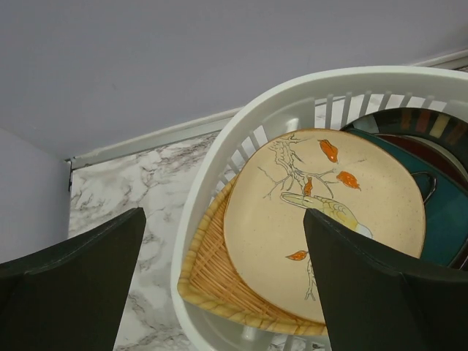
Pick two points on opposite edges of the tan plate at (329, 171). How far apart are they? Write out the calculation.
Actual span ≈ 20.0 cm
Edge pixels: (238, 272), (397, 162)
Span in the image = √((397 - 238)² + (272 - 162)²) = 193 px
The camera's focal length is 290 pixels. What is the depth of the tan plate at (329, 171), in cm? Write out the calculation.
Depth = focal length × actual span / span in the image = 290 × 20.0 / 193 = 30.1 cm
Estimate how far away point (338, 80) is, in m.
0.33
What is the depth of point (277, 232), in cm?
31.3
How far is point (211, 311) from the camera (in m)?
0.26
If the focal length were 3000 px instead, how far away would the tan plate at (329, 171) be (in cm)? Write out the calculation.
Depth = focal length × actual span / span in the image = 3000 × 20.0 / 193 = 310.9 cm
